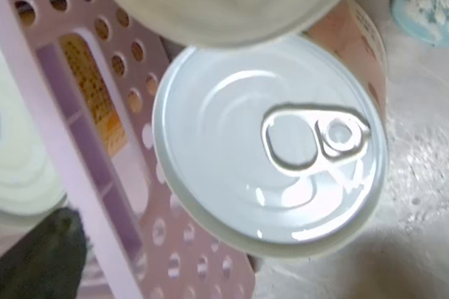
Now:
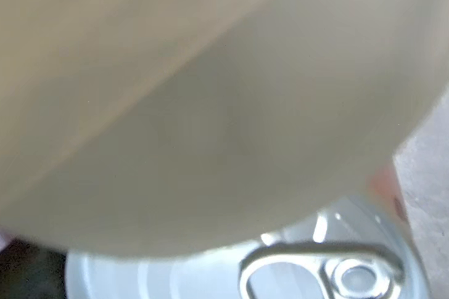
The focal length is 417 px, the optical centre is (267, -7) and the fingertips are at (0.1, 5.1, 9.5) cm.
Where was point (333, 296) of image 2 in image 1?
[323, 147]
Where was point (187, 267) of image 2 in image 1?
[233, 106]
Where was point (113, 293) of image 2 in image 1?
[180, 114]
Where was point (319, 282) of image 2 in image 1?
[315, 135]
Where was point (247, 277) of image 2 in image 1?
[266, 126]
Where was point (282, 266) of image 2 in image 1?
[291, 119]
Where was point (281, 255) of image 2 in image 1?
[290, 110]
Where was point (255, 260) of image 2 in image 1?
[273, 113]
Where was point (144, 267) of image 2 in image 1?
[208, 97]
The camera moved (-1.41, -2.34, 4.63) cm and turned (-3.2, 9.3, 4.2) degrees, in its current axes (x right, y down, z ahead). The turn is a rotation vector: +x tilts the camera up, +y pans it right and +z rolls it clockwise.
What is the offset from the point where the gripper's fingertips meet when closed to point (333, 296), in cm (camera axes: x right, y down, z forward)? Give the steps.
Same point in image 1: (323, 147)
Lens distortion: small
Without the rotation = (323, 147) rotated by (3.2, -9.3, -4.2) degrees = (265, 118)
Disparity in y = 118 - 296 = -178 px
Pixels from centre = 118 - (-7) = 125 px
Depth = (focal length · move down - pixels from centre · move ahead) / disparity = (417 · (-2.34) - 125 · 4.63) / (-178) = (-975.78 - 578.75) / (-178) = -1554.53 / (-178) = 8.7 cm
Right of the camera ≈ 1.4 cm
Down from the camera ≈ 6.0 cm
Offset = (right, down, depth) - fingertips = (1.4, 6.0, 8.7) - (0.1, 5.1, 9.5) = (1.3, 0.9, -0.8) cm
Between the fingers? yes
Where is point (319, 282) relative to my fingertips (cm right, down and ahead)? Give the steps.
Same point in image 1: (315, 135)
Lens distortion: small
Without the rotation = (315, 135) rotated by (3.2, -9.3, -4.2) degrees = (256, 107)
Disparity in y = 107 - 282 = -175 px
Pixels from centre = 107 - (-7) = 114 px
Depth = (focal length · move down - pixels from centre · move ahead) / disparity = (417 · (-2.34) - 114 · 4.63) / (-175) = (-975.78 - 527.82) / (-175) = -1503.6 / (-175) = 8.6 cm
Right of the camera ≈ 1.1 cm
Down from the camera ≈ 5.5 cm
Offset = (right, down, depth) - fingertips = (1.1, 5.5, 8.6) - (0.1, 5.1, 9.5) = (1.0, 0.4, -0.9) cm
Between the fingers? yes
